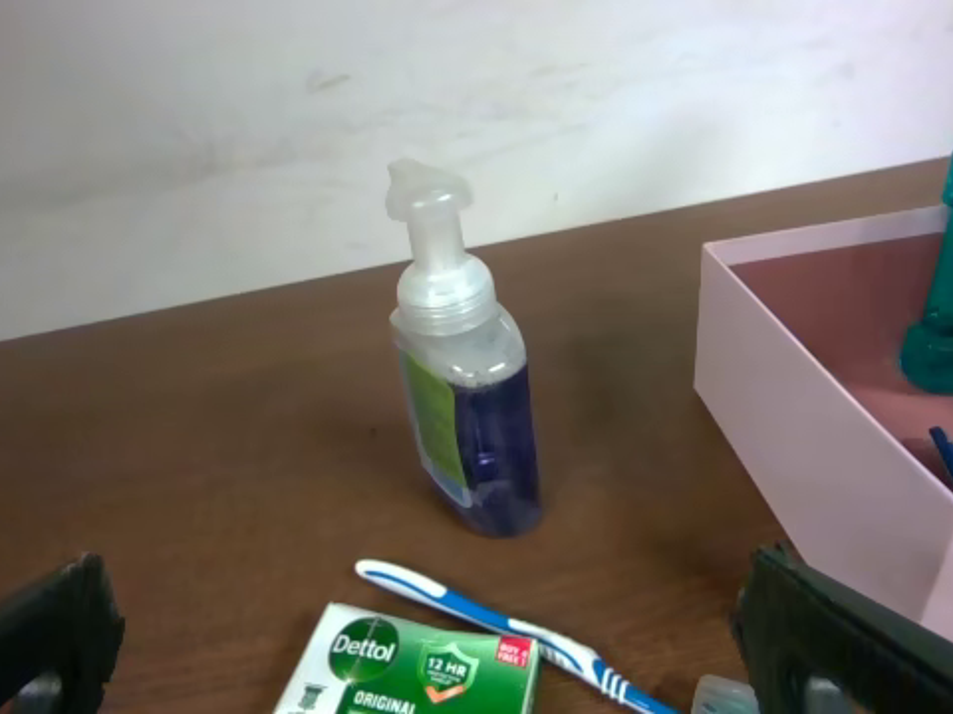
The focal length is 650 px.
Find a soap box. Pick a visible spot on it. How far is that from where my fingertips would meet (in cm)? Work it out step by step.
Where the fingertips would meet: pixel (426, 586), depth ≈ 9.5 cm
Soap box: pixel (384, 665), depth ≈ 23.5 cm
Forward = object depth - fingertip depth = 23.5 - 9.5 = 14.0 cm
Right of the fingertips ≈ -1.7 cm
Down from the fingertips ≈ 7.8 cm
Distance = √(forward² + right² + down²) = √(14.0² + (-1.7)² + 7.8²) = 16.1 cm
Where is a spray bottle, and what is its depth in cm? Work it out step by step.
Location: (463, 357)
Opposite edges: (399, 359), (519, 335)
Apparent span = √((519 - 399)² + (359 - 335)²) = 122 px
True span ≈ 5.3 cm
Depth = focal length × true span / apparent span = 650 × 5.3 / 122 = 28.2 cm
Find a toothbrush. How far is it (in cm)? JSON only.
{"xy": [388, 576], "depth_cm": 29.6}
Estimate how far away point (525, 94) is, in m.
0.557
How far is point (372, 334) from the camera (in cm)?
51.8
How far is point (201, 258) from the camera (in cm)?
61.3
